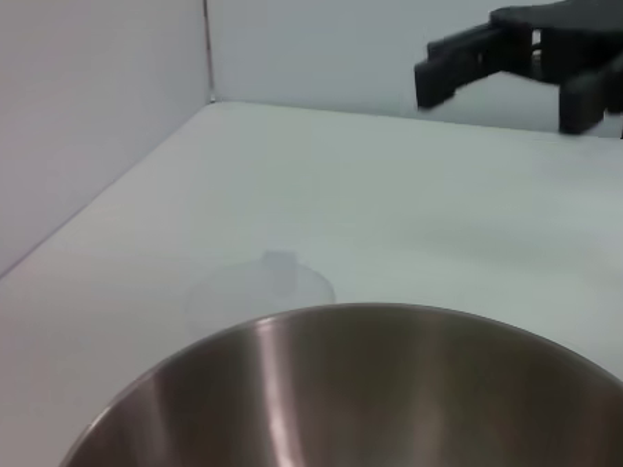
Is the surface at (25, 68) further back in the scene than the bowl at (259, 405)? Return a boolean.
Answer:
True
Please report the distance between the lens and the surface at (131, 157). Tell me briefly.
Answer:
The surface at (131, 157) is at a depth of 28.1 in.
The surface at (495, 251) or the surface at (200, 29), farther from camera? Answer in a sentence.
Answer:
Comparing the surface at (200, 29) and the surface at (495, 251), the more distant object is the surface at (200, 29).
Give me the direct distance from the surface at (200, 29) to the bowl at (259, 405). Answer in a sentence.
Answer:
The direct distance between the surface at (200, 29) and the bowl at (259, 405) works out to 20.6 in.
